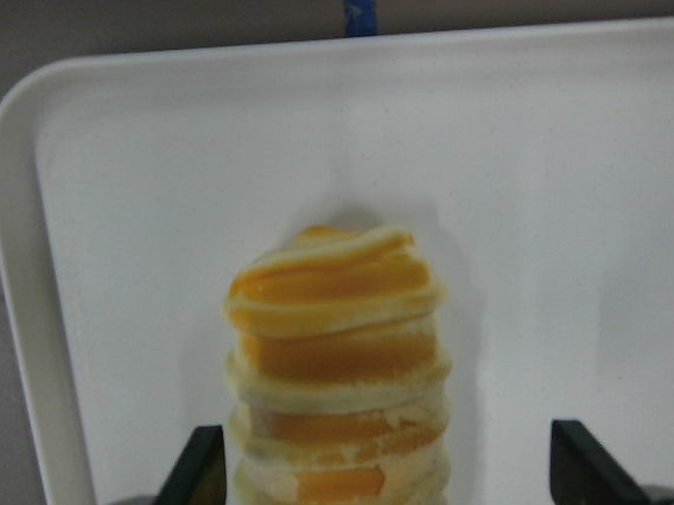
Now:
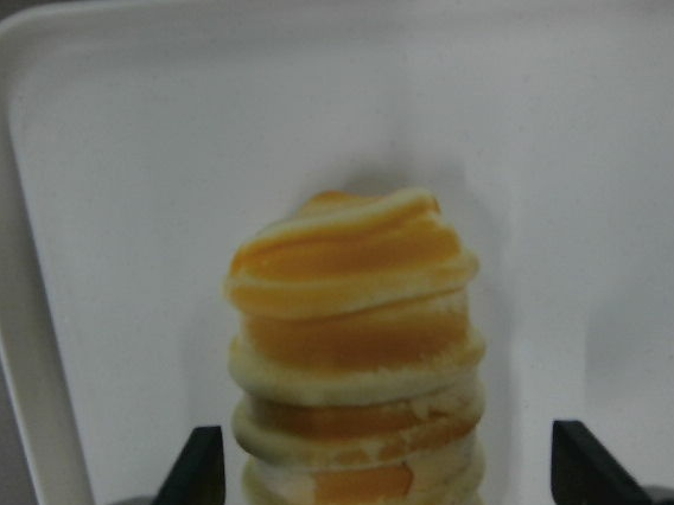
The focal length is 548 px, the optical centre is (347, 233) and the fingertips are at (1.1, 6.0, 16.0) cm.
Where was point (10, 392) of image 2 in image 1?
[26, 399]
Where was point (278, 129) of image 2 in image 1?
[274, 169]
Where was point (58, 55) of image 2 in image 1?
[84, 99]
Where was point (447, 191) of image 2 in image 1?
[422, 225]
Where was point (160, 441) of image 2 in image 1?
[160, 443]
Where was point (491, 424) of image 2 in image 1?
[456, 433]
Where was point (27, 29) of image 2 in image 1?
[59, 77]
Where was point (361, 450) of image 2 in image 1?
[339, 454]
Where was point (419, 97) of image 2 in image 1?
[398, 145]
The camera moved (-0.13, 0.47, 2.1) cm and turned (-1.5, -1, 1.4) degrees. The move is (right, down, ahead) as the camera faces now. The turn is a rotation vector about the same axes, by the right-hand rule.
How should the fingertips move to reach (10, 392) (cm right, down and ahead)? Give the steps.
In image 1: (26, 399)
Lens distortion: small
Without the rotation = (26, 399) rotated by (1.5, 1, -1.4) degrees = (45, 389)
Disparity in x = 45 − 10 = 35 px
Pixels from centre = 45 − 347 = -302 px
Depth = (focal length × move right − pixels from centre × move ahead) ÷ disparity = (548 × (-0.13) − (-302) × 2.1) ÷ 35 = (-71.24 − (-634.2)) ÷ 35 = 562.96 ÷ 35 = 16.1 cm
Right of the camera = (x − centre x) × depth ÷ focal length = (10 − 347) × 16.1 ÷ 548 = -9.9 cm
Down from the camera = (y − centre y) × depth ÷ focal length = (392 − 233) × 16.1 ÷ 548 = 4.7 cm
From the fingertips = (right, down, depth) − fingertips = (-9.9, 4.7, 16.1) − (1.1, 6.0, 16.0) = (-11.0, -1.3, 0.1) cm
Would closing now pinch that exact spot? no
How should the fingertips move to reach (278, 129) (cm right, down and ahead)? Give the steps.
In image 1: (274, 169)
Lens distortion: small
Without the rotation = (274, 169) rotated by (1.5, 1, -1.4) degrees = (282, 156)
Disparity in y = 156 − 129 = 27 px
Pixels from centre = 156 − 233 = -77 px
Depth = (focal length × move down − pixels from centre × move ahead) ÷ disparity = (548 × 0.47 − (-77) × 2.1) ÷ 27 = (257.56 − (-161.7)) ÷ 27 = 419.26 ÷ 27 = 15.5 cm
Right of the camera = (x − centre x) × depth ÷ focal length = (278 − 347) × 15.5 ÷ 548 = -2.0 cm
Down from the camera = (y − centre y) × depth ÷ focal length = (129 − 233) × 15.5 ÷ 548 = -2.9 cm
From the fingertips = (right, down, depth) − fingertips = (-2.0, -2.9, 15.5) − (1.1, 6.0, 16.0) = (-3.1, -8.9, -0.5) cm
Would closing now pinch that exact spot? no
